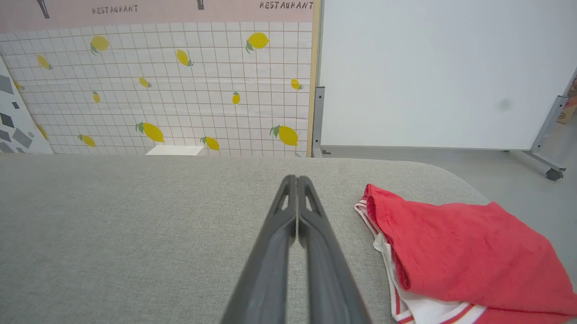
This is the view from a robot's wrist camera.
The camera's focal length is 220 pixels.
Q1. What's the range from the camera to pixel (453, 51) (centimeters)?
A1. Pixel (453, 51) sits about 87.8 cm away.

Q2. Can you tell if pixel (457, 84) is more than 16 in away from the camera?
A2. yes

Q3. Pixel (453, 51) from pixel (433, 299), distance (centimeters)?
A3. Best guess: 104.2 cm.

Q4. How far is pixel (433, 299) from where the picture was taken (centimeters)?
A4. Looks like 18.7 cm.

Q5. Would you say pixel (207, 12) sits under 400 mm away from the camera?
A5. no

